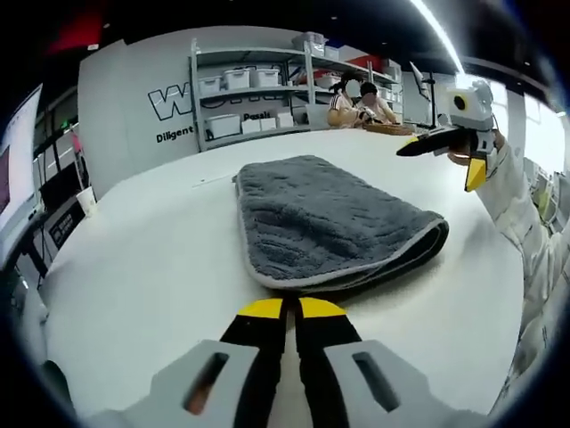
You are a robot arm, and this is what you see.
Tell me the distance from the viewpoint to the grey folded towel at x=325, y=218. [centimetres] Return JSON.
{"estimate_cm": 17.0}
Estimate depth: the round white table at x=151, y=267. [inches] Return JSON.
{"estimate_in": 6.7}
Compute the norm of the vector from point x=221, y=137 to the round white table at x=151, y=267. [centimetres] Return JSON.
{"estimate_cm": 221.0}
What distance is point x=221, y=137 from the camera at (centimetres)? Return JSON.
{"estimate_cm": 204.0}
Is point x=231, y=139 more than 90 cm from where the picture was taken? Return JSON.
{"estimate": true}
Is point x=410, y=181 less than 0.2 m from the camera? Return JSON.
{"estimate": false}
